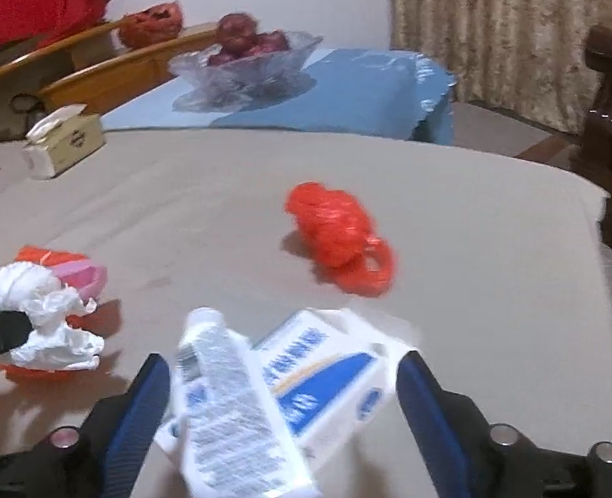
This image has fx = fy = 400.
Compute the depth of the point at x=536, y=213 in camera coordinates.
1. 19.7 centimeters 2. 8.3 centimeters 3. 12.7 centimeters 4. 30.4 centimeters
4

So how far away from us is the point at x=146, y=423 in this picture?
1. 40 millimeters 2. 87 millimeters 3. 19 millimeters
2

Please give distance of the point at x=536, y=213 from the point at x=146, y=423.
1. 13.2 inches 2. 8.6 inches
1

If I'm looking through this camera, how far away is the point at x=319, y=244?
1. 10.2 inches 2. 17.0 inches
1

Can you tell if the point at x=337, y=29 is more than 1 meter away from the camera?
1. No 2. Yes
2

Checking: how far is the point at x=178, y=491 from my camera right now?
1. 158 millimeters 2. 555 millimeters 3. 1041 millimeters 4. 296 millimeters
1

